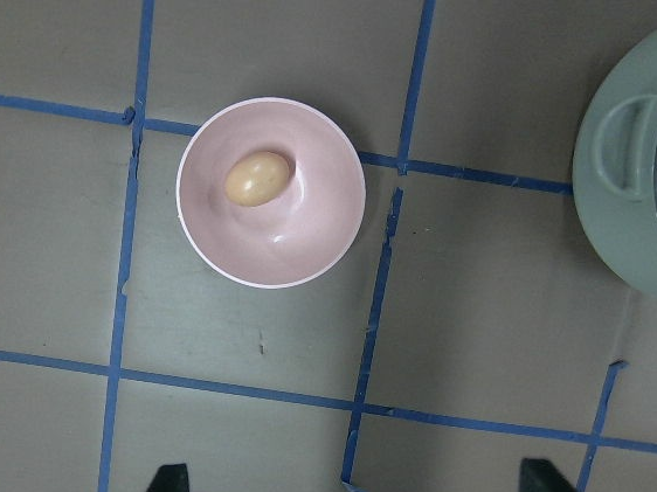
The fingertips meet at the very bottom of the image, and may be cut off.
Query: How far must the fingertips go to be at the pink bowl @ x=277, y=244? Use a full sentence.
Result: Right now, the pink bowl @ x=277, y=244 is 0.346 m from the gripper tips.
